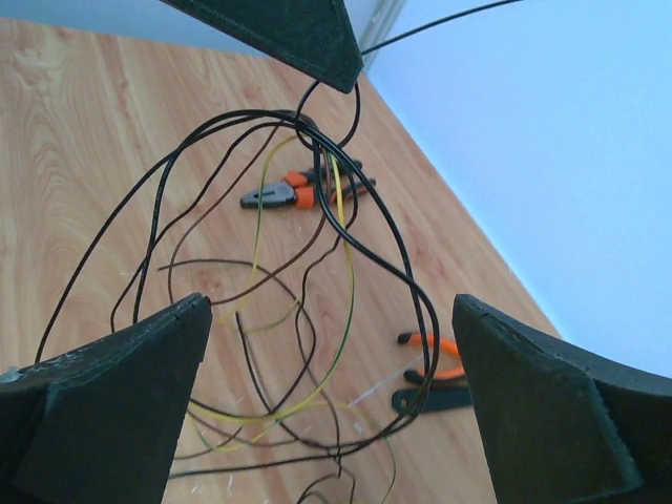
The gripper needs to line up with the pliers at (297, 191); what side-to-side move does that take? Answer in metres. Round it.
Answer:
0.04 to the left
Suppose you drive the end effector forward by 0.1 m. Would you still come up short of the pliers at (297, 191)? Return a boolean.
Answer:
true
